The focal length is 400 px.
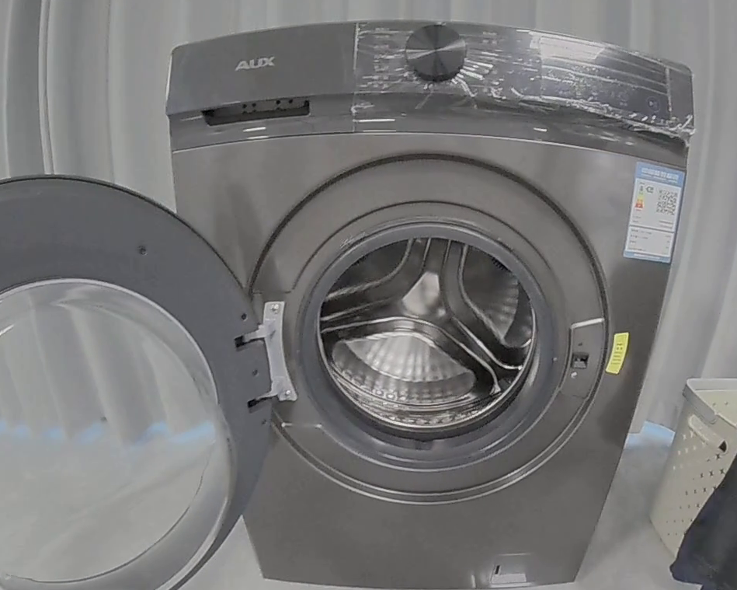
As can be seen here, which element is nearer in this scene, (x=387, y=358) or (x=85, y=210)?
(x=85, y=210)

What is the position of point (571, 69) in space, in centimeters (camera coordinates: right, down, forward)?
(20.4, -25.2, 38.7)

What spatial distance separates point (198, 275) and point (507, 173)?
1.104 ft

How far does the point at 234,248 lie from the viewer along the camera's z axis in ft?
1.58

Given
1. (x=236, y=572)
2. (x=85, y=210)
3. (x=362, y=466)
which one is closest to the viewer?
(x=85, y=210)

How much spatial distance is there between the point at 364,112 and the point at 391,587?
0.72m

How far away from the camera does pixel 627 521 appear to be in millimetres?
707

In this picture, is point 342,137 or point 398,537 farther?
point 398,537

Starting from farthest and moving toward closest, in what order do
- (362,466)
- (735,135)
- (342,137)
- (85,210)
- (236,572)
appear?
(735,135), (236,572), (362,466), (342,137), (85,210)

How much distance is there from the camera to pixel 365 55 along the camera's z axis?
41.2 cm

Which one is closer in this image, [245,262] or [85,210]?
[85,210]

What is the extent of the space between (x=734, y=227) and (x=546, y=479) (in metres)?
0.96

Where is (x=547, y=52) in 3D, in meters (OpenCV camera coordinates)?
(0.178, -0.269, 0.390)

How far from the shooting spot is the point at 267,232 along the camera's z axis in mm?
474

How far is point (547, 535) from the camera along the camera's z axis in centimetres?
52.7

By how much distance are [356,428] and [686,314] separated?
3.522 feet

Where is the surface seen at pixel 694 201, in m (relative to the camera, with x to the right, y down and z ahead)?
(0.820, -0.294, 0.863)

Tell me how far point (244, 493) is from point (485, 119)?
511 mm

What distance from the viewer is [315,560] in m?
0.59

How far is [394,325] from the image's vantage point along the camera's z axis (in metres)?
0.80

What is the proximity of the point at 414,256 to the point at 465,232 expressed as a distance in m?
0.30

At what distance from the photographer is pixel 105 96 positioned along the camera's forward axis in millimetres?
938

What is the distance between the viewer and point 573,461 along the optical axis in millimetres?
492
